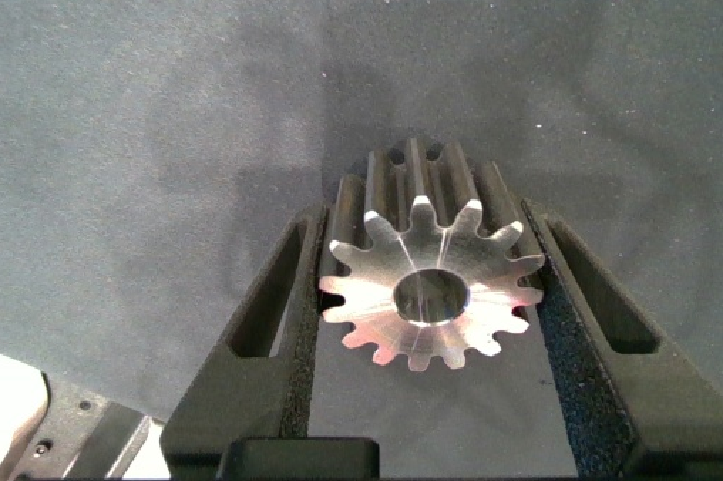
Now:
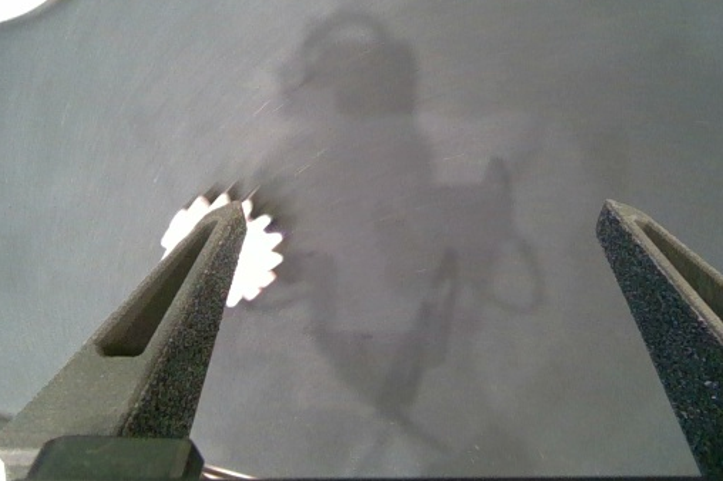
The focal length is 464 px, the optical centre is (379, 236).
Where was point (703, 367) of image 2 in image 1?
on the gripper
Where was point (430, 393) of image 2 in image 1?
hidden
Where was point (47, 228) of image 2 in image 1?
[95, 131]
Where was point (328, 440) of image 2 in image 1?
[427, 472]
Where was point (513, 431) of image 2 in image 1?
out of view
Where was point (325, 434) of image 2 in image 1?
[426, 466]
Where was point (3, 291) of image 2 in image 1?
[15, 210]
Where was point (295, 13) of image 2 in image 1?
out of view
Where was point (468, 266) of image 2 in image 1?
out of view
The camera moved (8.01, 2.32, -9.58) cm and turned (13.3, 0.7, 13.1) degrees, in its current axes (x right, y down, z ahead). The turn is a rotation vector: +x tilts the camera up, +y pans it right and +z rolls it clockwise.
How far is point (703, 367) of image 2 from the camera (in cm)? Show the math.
Match in image 1: it moves with the camera, so can't triangulate
Depth by eye ≈ 8.3 cm
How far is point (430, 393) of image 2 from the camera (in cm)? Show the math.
Match in image 1: hidden, so can't triangulate
Depth by eye ≈ 27.0 cm
